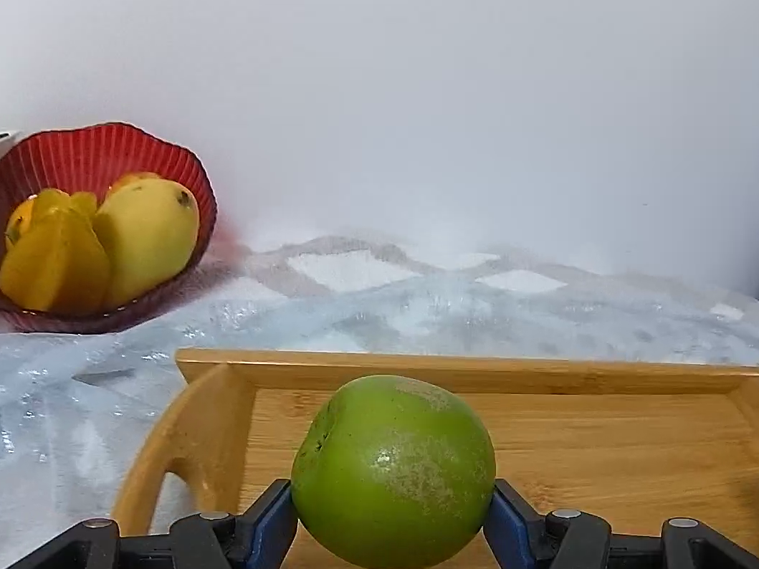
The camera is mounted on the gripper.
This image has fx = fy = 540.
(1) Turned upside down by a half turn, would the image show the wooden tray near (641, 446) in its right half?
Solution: no
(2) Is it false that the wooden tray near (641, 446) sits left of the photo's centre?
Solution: yes
